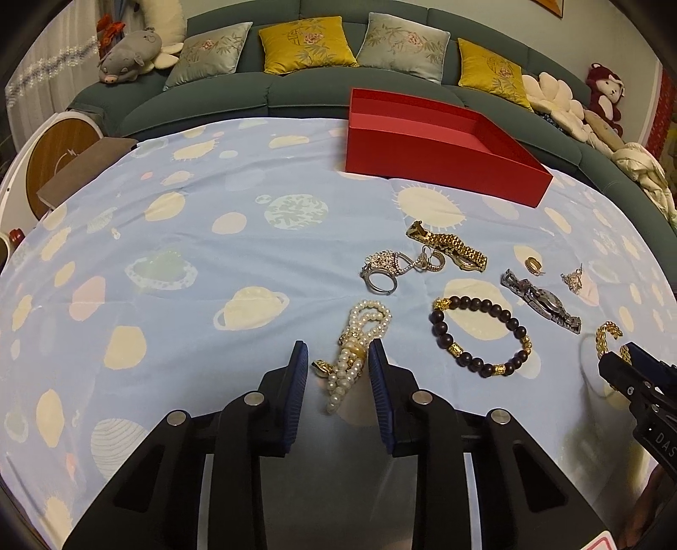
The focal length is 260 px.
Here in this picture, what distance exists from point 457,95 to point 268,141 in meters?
0.929

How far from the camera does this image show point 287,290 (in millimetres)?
156

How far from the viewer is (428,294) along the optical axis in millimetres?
159

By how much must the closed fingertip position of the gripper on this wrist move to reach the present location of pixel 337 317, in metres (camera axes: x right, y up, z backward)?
(-0.001, 0.016, -0.016)

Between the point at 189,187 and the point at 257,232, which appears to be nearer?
the point at 257,232

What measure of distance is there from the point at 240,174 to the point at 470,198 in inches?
9.34

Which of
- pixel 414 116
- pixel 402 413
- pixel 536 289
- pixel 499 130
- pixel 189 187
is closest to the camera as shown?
pixel 402 413

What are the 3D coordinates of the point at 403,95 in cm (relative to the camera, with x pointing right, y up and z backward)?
(10.5, 31.8, -34.9)

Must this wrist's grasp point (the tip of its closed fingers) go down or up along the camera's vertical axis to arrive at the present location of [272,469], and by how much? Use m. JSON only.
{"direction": "down", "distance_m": 0.049}

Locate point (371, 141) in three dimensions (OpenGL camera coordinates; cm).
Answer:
(2.8, 13.0, -21.3)

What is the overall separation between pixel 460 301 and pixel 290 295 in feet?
0.347

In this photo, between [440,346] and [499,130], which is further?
[499,130]

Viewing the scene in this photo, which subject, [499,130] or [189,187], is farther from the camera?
[499,130]

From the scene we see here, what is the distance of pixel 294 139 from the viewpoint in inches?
11.77

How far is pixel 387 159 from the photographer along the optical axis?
0.228 m

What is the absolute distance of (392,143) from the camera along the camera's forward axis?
212 millimetres

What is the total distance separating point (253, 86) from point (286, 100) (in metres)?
0.158

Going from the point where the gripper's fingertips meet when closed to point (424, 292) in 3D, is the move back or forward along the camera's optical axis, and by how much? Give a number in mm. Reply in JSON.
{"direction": "forward", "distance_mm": 30}

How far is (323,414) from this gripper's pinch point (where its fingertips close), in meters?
0.033

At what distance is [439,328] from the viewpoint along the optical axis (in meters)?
0.140

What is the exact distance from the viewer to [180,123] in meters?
0.705

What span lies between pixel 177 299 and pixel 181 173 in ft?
0.621

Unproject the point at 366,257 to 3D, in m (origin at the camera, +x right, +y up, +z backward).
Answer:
(0.018, 0.018, -0.176)

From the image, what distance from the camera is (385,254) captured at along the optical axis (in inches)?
7.03

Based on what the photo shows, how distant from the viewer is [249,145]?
29.0 cm

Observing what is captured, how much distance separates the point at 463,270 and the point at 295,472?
0.539 ft

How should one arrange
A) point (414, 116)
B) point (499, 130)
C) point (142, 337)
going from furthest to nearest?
point (414, 116)
point (499, 130)
point (142, 337)
